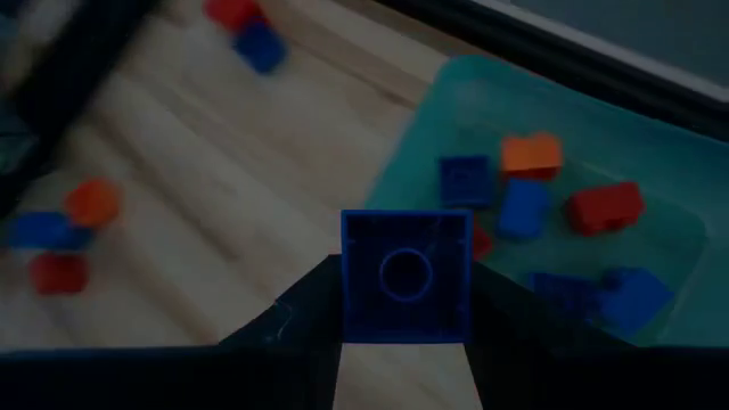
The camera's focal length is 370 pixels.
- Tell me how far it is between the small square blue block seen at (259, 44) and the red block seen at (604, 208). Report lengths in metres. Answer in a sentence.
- distance from the small square blue block seen at (259, 44) to the red block seen at (604, 208) is roughly 0.283 m
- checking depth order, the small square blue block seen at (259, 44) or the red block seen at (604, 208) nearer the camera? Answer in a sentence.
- The nearer to the camera, of the small square blue block seen at (259, 44) and the red block seen at (604, 208), is the red block.
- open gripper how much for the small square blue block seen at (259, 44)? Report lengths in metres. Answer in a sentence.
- The real width of the small square blue block seen at (259, 44) is roughly 0.040 m.
